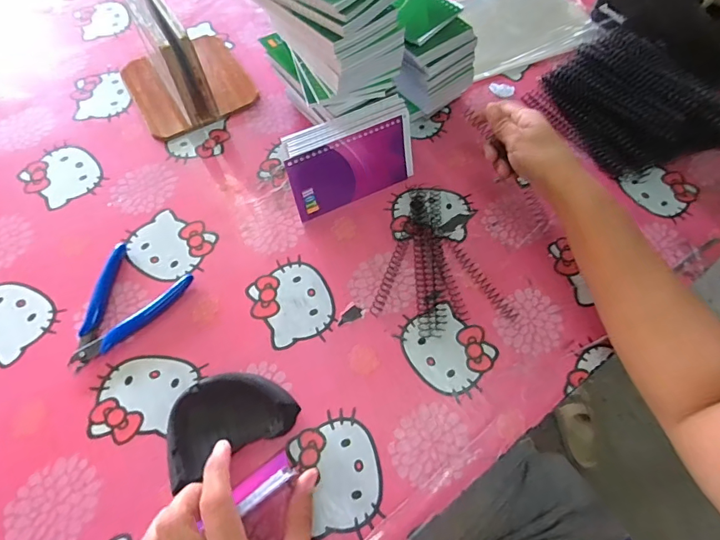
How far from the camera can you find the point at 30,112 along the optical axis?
52.6 cm

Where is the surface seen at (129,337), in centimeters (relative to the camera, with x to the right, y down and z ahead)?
(-21.1, 6.1, 41.4)

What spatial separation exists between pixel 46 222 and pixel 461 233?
1.428 ft

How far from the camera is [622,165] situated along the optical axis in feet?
1.614

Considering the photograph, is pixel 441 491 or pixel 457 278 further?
pixel 457 278

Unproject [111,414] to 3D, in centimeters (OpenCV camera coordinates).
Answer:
(-21.0, 12.1, 38.8)

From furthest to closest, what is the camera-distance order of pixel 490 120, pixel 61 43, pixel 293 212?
pixel 61 43 > pixel 293 212 > pixel 490 120

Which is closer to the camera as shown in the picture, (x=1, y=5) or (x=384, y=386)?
(x=384, y=386)

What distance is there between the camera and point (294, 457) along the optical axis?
0.377 m

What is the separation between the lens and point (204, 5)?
61.7 cm

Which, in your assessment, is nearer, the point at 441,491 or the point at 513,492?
the point at 441,491

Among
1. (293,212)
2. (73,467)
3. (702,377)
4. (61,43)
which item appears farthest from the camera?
(61,43)

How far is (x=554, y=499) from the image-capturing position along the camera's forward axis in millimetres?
453

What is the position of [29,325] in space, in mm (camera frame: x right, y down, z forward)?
(-304, 50, 417)

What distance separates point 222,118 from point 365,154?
0.198 meters

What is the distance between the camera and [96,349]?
0.404 metres

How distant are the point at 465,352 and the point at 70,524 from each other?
1.130ft

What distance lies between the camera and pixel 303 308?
16.96 inches

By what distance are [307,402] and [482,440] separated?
0.153 meters

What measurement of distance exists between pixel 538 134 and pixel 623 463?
1.121m

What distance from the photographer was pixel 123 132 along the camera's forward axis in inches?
20.23

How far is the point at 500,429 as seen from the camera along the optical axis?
0.387 meters

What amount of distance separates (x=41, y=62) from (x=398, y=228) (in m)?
0.519
